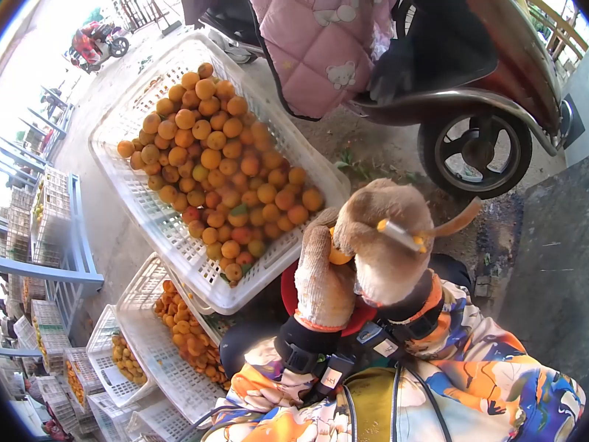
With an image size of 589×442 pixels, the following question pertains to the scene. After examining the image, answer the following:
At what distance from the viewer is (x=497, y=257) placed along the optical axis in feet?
2.16

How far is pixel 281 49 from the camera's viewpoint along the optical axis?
0.37 metres

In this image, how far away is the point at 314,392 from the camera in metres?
0.27

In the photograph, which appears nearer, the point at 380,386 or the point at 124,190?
the point at 380,386

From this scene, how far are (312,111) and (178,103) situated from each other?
1.168 ft

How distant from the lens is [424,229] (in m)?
0.14

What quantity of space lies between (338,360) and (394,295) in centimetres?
12.6

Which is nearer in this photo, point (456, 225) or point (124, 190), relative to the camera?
point (124, 190)

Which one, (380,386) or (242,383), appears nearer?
(380,386)

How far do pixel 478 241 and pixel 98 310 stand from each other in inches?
87.52

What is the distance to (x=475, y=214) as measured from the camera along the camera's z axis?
70.0cm

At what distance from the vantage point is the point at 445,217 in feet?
2.36

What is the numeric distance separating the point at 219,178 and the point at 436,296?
1.736 feet

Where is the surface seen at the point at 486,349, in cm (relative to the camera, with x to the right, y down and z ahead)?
(22.8, 15.7, 16.0)

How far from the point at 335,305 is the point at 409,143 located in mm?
848

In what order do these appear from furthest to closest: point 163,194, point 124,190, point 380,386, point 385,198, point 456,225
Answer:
point 456,225
point 163,194
point 124,190
point 380,386
point 385,198

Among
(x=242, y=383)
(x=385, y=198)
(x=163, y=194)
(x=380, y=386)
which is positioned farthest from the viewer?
(x=163, y=194)

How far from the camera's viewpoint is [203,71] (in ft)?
1.40

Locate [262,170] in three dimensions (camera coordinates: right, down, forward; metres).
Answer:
(-0.083, -0.130, 0.570)

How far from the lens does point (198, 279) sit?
1.437 ft

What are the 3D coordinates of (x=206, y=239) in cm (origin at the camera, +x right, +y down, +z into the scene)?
(-22.4, 4.8, 54.5)

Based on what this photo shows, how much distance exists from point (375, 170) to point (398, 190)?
74.3cm

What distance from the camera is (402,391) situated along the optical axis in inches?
7.20
